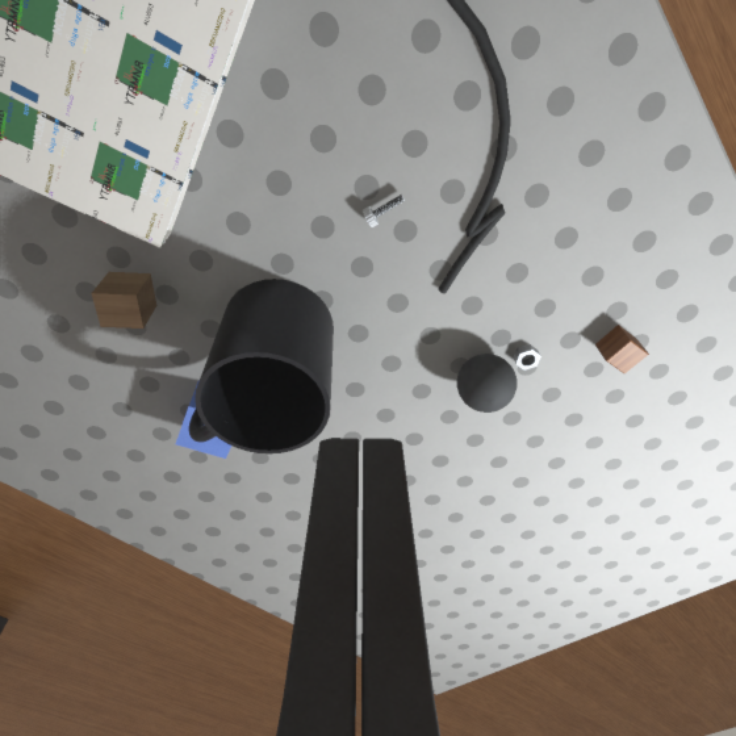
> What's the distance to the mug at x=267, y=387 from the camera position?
Looking through the camera, the mug at x=267, y=387 is about 372 mm away.
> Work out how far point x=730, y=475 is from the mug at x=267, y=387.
Going straight from point x=730, y=475 to the mug at x=267, y=387 covers 429 mm.
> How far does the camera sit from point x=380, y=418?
Relative to the camera, point x=380, y=418 sits at a depth of 425 mm.
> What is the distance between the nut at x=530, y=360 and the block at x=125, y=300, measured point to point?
Going straight from the nut at x=530, y=360 to the block at x=125, y=300 covers 282 mm.
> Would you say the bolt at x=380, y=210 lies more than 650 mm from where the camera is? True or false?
False.
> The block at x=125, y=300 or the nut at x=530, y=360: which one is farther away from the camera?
Seen from the camera, of the block at x=125, y=300 and the nut at x=530, y=360 the further one is the nut.
